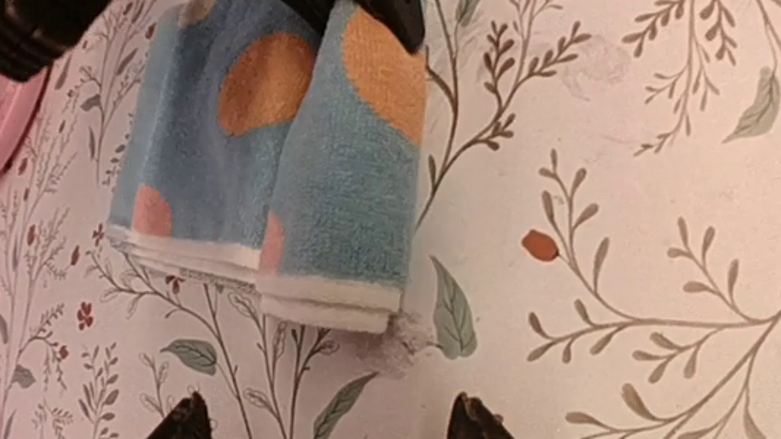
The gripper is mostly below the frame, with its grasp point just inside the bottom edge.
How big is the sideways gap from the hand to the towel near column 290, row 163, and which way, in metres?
For the towel near column 290, row 163: 0.011 metres to the left.
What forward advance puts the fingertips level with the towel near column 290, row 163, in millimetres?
Roughly 62 millimetres.
